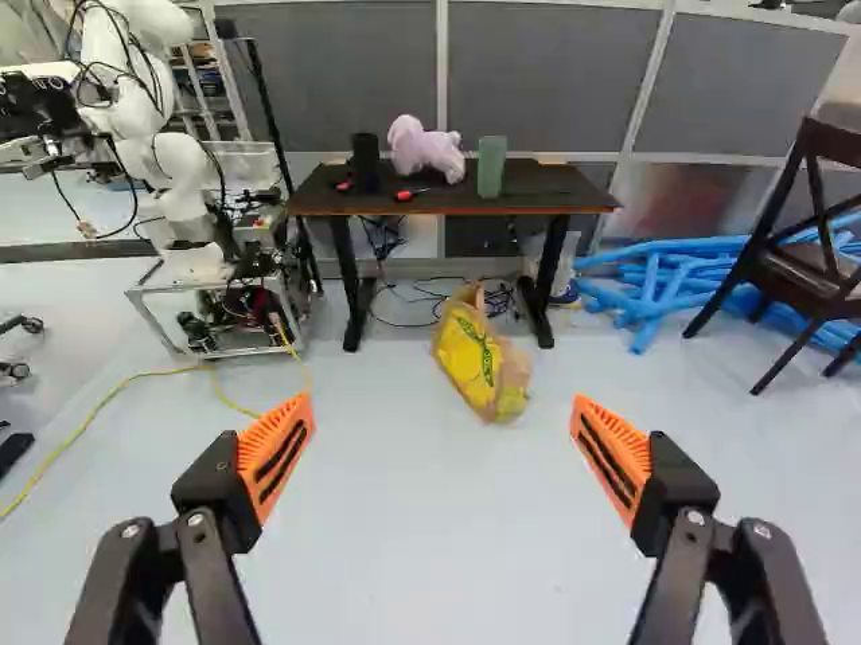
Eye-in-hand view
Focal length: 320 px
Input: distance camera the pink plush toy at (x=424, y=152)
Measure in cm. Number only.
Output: 112.3
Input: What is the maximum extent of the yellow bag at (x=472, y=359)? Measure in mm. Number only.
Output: 489
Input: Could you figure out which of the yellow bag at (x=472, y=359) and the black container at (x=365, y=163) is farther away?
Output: yellow bag
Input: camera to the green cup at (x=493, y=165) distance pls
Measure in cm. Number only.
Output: 99.4
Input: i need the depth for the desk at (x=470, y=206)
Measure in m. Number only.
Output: 1.017
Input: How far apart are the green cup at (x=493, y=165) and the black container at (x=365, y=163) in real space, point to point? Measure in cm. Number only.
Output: 40.3
